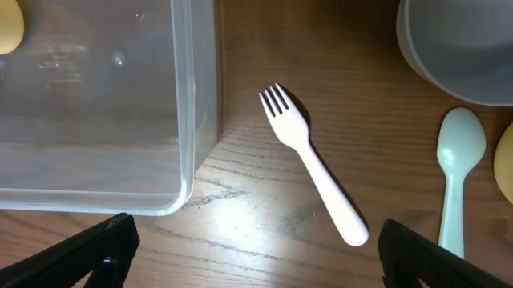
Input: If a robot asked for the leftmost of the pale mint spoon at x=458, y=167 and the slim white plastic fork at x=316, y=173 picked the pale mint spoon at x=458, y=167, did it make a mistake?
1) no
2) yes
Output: 2
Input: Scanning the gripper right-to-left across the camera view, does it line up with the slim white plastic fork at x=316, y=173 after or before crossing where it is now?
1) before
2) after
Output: 1
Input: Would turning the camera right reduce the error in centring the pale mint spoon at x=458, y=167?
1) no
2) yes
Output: 2
